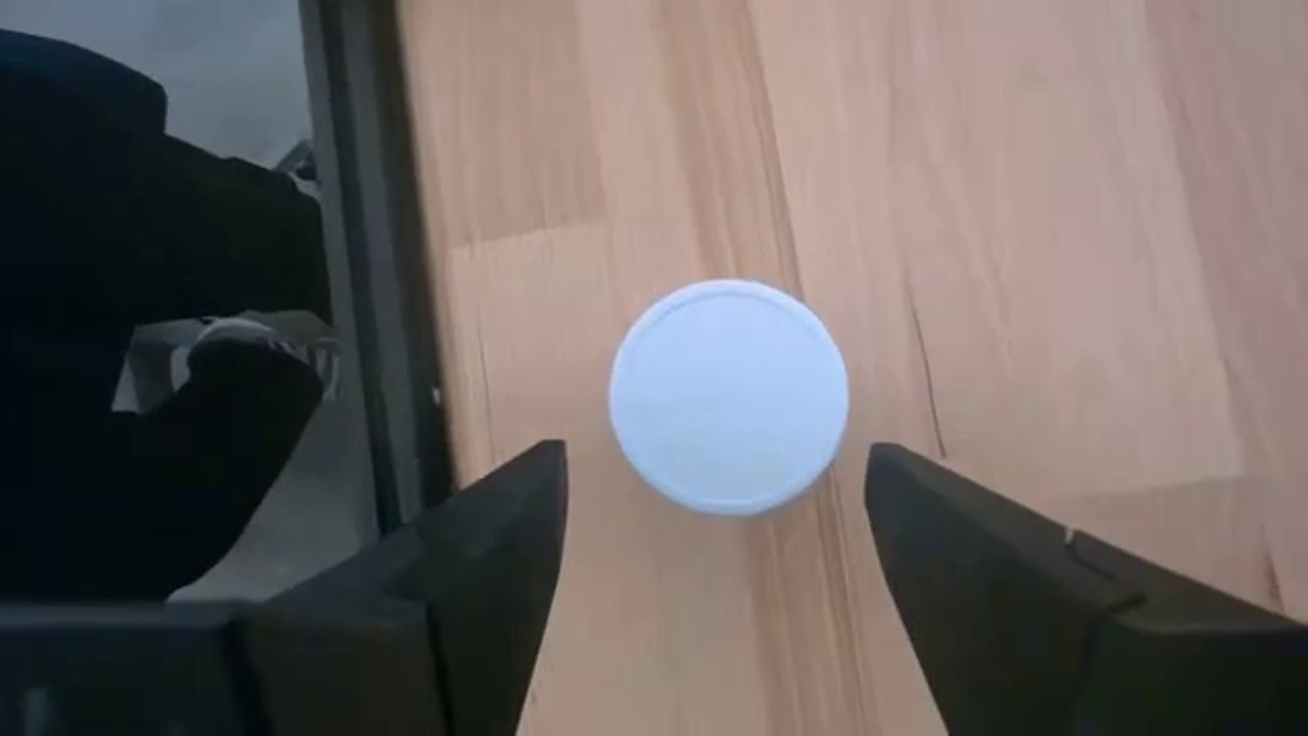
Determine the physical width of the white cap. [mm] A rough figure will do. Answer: 35
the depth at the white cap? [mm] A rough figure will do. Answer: 99
